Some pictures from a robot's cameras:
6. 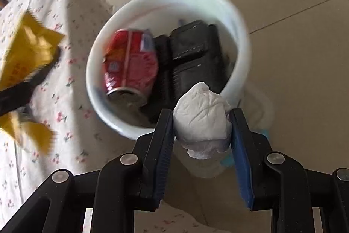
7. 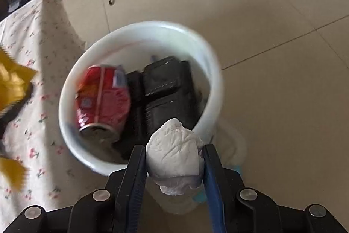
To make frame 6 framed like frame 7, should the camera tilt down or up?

up

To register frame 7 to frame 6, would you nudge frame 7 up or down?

up

